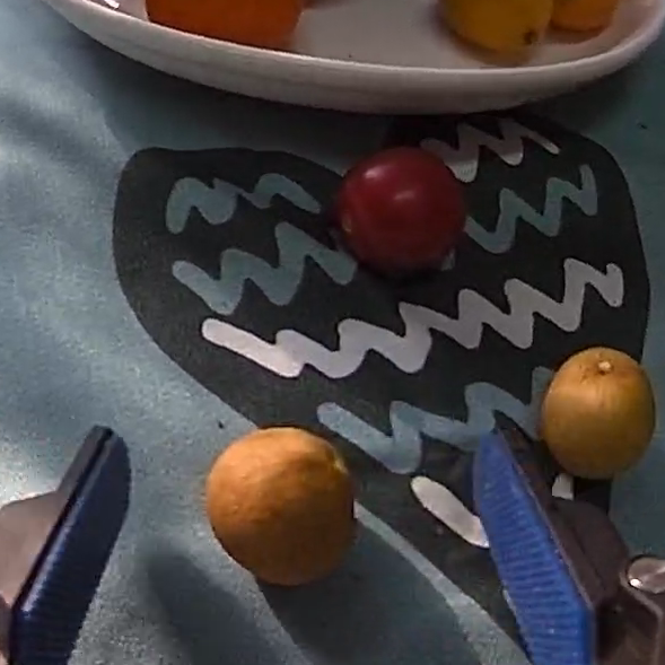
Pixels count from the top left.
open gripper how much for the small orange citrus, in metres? I'd estimate 0.026 metres.
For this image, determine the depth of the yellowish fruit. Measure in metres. 0.128 metres from the camera.
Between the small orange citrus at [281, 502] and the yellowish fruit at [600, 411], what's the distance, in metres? Roughly 0.066 metres in a straight line.
